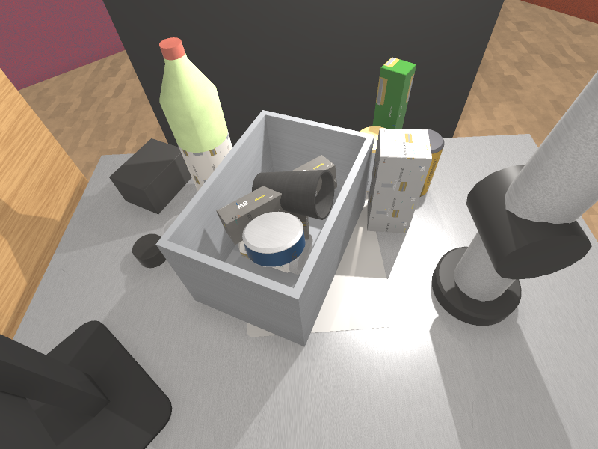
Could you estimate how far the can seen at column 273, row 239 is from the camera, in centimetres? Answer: about 45.8 centimetres
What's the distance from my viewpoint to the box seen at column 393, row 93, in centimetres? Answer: about 62.8 centimetres
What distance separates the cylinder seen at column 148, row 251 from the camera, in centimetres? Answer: about 60.6 centimetres
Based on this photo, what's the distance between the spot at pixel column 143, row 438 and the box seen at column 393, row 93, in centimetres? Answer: about 66.3 centimetres
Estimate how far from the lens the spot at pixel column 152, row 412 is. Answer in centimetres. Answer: about 47.3 centimetres
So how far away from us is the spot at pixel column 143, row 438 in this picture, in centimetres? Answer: about 45.5 centimetres
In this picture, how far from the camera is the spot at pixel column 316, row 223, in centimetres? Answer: about 65.7 centimetres
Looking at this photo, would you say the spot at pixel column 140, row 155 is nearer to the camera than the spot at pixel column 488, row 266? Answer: no
